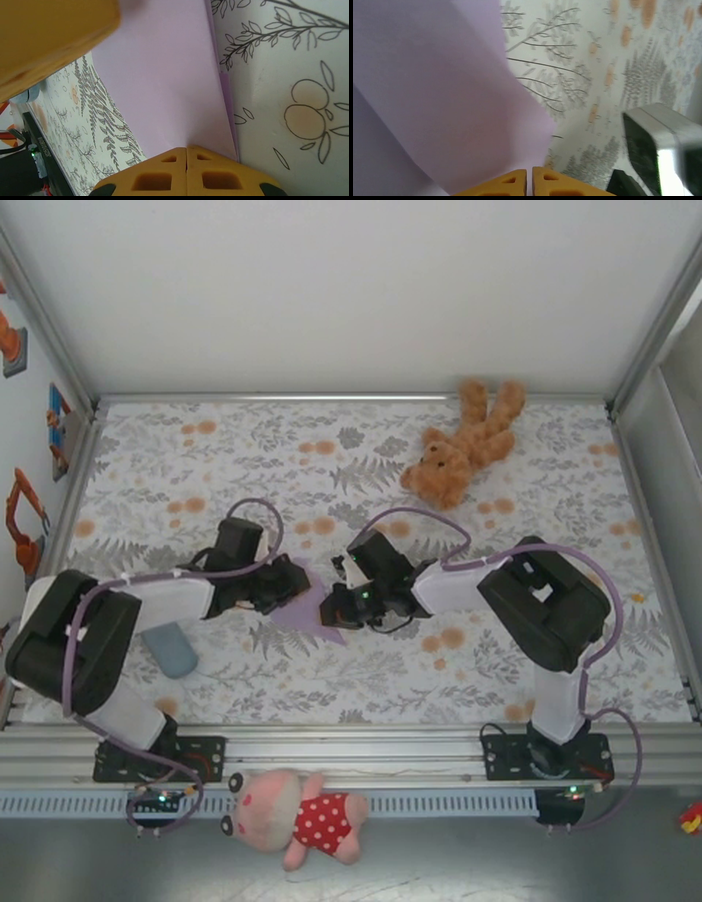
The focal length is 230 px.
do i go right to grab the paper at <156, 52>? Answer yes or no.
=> no
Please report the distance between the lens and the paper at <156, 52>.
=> 9.5 cm
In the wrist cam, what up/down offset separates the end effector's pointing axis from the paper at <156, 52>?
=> up: 3.8 cm
